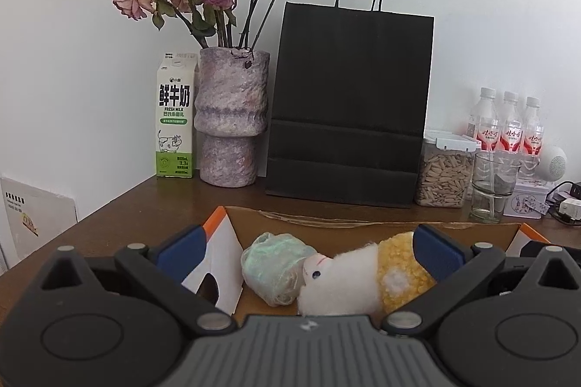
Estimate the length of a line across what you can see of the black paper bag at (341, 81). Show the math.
True span ≈ 24.7 cm
Edge pixels: (276, 75), (427, 90)
Span in the image = √((427 − 276)² + (90 − 75)²) = 152 px
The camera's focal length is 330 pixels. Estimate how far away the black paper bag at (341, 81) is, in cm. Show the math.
Depth = focal length × true span ÷ span in the image = 330 × 24.7 ÷ 152 = 53.6 cm
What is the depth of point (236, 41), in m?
0.523
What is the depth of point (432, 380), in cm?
4.1
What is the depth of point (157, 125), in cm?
55.0
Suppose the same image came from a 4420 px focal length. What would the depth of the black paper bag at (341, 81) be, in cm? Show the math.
Depth = focal length × true span ÷ span in the image = 4420 × 24.7 ÷ 152 = 718.2 cm
